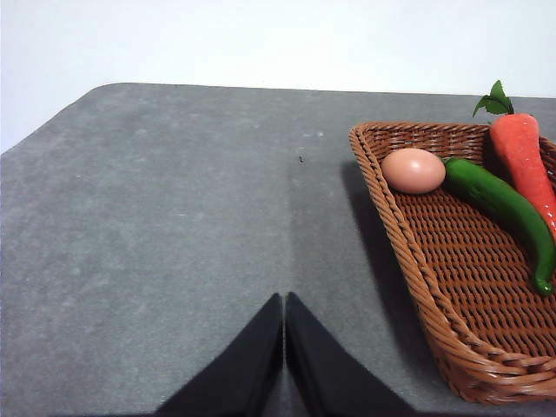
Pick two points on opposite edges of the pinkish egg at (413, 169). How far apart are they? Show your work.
Actual size: about 4.6 cm
Edges: (413, 148), (413, 194)
Size in the image = 194 - 148 = 46 px
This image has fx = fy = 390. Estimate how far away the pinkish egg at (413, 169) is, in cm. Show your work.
Distance = focal length * actual size / size in the image = 390 * 4.6 / 46 = 39.0 cm
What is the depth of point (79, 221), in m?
0.377
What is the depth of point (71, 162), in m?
0.478
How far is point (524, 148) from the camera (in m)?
0.379
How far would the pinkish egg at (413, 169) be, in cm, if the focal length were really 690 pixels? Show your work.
Distance = focal length * actual size / size in the image = 690 * 4.6 / 46 = 69.0 cm
